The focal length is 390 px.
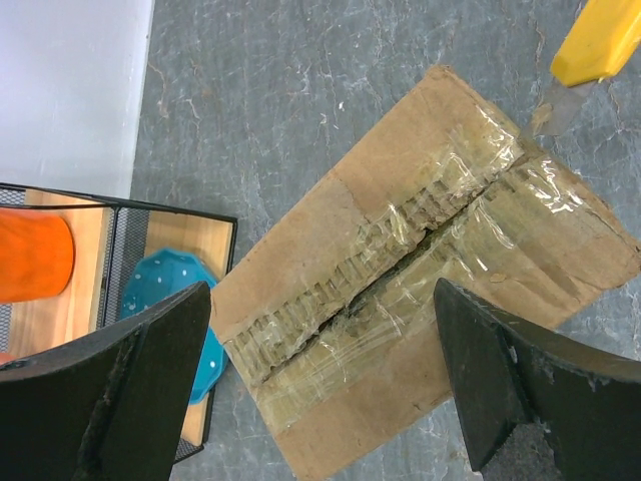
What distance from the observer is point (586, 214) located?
128 millimetres

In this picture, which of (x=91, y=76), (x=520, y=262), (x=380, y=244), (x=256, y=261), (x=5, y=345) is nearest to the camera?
(x=520, y=262)

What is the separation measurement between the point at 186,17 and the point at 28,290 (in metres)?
0.423

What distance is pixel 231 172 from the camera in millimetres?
497

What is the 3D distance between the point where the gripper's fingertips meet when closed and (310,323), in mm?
28

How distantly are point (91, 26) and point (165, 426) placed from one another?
24.97 inches

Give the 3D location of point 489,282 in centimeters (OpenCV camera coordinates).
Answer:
(5.9, 1.4, 14.1)

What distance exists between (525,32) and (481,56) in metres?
0.038

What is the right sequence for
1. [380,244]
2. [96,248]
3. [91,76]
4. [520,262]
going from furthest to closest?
[91,76] > [96,248] > [380,244] > [520,262]

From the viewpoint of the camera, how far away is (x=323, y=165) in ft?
1.413

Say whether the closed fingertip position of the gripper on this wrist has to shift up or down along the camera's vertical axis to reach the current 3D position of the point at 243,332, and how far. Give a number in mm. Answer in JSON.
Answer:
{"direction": "down", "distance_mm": 25}

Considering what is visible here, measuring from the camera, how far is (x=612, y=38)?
10.4 cm

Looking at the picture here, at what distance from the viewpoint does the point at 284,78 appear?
1.514 ft

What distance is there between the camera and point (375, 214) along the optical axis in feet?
0.536

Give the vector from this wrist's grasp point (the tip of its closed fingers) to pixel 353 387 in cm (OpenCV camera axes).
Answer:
(1.2, 4.0, 1.0)

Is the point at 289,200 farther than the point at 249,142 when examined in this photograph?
No

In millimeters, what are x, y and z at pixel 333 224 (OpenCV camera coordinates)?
(3, -7, 173)

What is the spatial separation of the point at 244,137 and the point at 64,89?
272mm

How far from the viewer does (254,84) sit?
1.587 feet

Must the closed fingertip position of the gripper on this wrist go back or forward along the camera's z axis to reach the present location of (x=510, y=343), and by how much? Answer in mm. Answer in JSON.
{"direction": "back", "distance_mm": 58}

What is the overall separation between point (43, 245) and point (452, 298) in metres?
0.358

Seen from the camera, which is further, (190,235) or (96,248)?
(190,235)

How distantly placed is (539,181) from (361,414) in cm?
11.0

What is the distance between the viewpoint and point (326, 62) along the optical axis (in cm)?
43.4

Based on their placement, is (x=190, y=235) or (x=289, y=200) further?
(x=190, y=235)

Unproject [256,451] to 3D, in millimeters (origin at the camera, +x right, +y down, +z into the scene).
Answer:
(-82, 248, 461)

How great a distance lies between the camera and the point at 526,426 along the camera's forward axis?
0.083m
